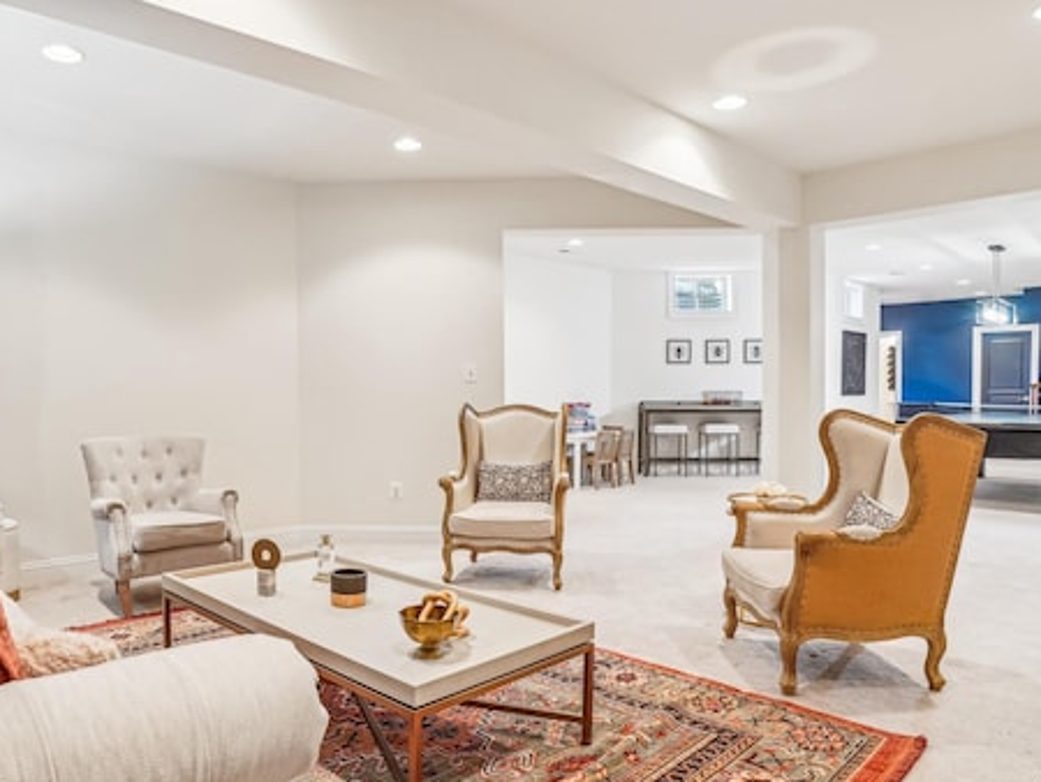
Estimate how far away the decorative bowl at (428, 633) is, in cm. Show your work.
Opposite edges: (401, 624), (455, 624)
True size ~ 15.5 cm
Apparent size = 455 - 401 = 54 px
Focal length ~ 750 px
Depth = focal length * true size / apparent size = 750 * 15.5 / 54 = 215.3 cm
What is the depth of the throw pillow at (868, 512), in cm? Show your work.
Opposite edges: (844, 519), (899, 519)
True size ~ 22.4 cm
Apparent size = 899 - 844 = 55 px
Depth = focal length * true size / apparent size = 750 * 22.4 / 55 = 305.5 cm
